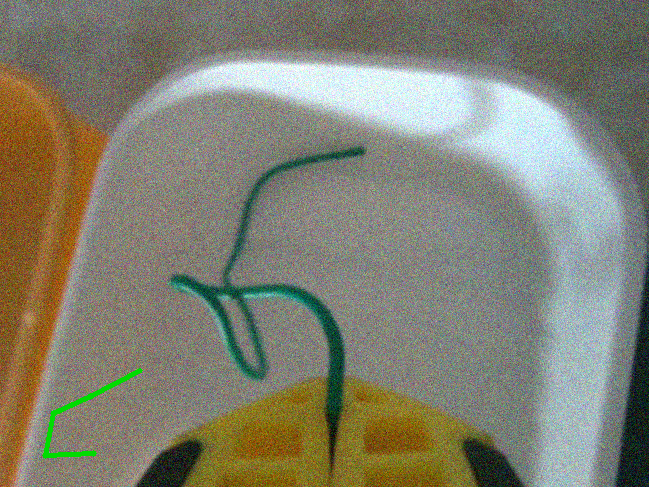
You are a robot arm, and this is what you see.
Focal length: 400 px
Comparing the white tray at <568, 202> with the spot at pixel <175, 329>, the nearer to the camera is the white tray at <568, 202>.
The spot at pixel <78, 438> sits 14.2 centimeters from the camera.
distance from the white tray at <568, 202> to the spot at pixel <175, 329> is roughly 16.1 centimeters
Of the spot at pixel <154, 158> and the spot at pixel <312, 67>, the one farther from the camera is the spot at pixel <154, 158>.
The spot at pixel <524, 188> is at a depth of 13.9 centimeters.
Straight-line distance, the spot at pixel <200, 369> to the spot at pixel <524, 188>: 15.6 centimeters.
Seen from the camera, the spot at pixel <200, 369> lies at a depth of 18.5 centimeters.
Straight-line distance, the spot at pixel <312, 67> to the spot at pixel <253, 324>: 11.1 centimeters.
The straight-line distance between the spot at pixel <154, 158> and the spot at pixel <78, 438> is 10.6 centimeters.
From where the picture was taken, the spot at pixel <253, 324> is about 18.0 centimeters away.
